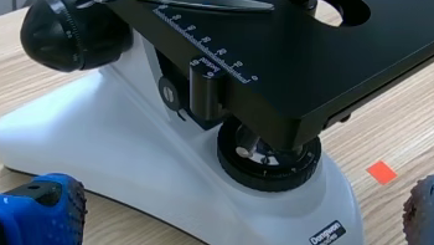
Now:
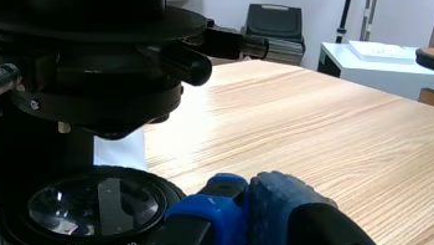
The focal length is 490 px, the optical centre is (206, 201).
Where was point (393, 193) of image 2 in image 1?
out of view
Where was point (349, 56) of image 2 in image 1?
out of view
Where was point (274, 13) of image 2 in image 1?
out of view
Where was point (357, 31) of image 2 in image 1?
out of view
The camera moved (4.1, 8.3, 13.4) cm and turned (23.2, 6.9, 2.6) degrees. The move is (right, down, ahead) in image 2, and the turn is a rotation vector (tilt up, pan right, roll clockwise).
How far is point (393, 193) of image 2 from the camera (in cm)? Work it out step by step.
Match in image 1: out of view, so can't triangulate
Estimated depth ≈ 38.5 cm
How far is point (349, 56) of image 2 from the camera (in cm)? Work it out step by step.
Match in image 1: out of view, so can't triangulate
Estimated depth ≈ 162.6 cm
